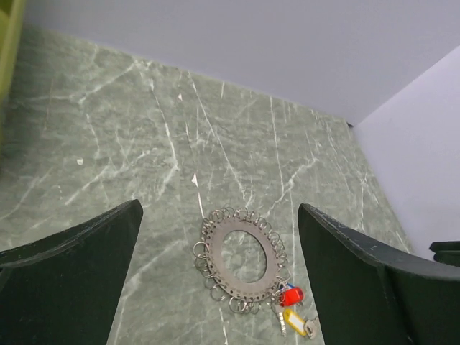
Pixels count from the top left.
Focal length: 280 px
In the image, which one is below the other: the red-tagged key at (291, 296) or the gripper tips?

the red-tagged key at (291, 296)

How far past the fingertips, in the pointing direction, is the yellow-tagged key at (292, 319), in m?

roughly 0.021 m

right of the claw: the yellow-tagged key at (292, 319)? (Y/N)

Y

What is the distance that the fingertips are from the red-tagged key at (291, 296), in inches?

roughly 14.1 in

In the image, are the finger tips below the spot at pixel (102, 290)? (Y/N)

N

